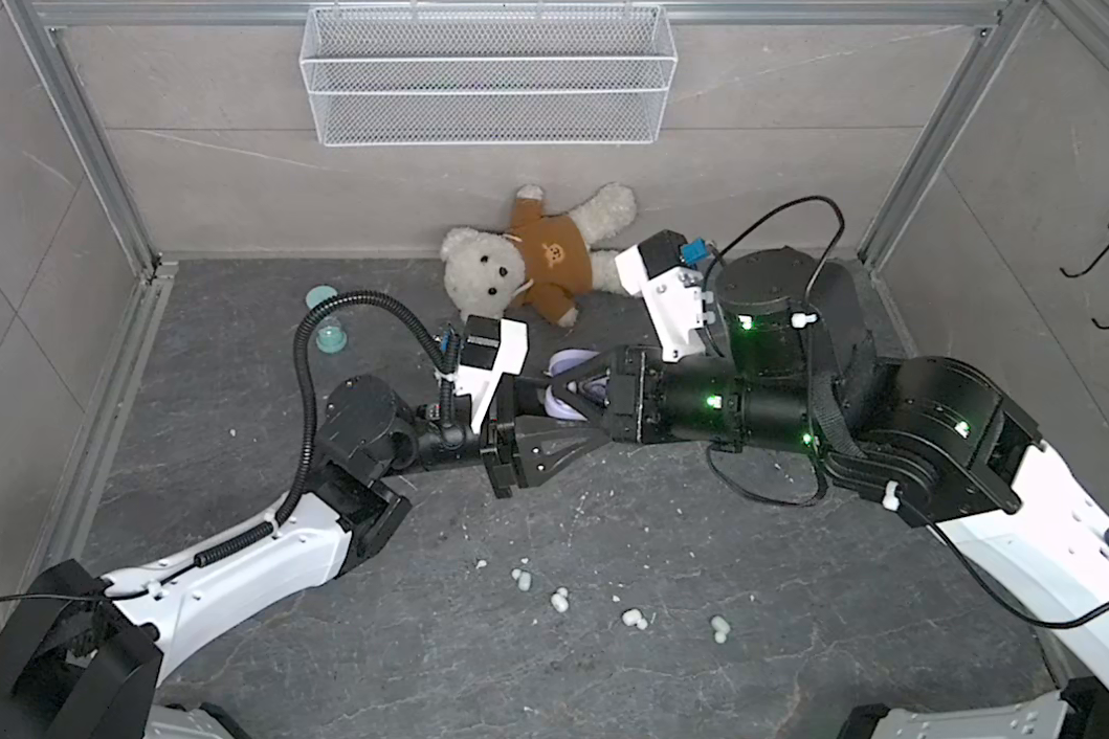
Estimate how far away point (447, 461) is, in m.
0.624
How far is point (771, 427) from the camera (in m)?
0.462
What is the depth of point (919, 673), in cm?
83.4
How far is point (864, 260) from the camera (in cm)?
126.1
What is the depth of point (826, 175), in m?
1.147
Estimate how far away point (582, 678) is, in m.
0.831
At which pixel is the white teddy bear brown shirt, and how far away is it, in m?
(486, 273), 1.089 m
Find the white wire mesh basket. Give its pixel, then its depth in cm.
(360, 69), 91.9 cm
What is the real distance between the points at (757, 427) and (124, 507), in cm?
80.6
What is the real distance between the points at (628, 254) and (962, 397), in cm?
22.4
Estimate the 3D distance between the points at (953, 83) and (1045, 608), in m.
0.847
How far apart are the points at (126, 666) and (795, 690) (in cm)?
70.4
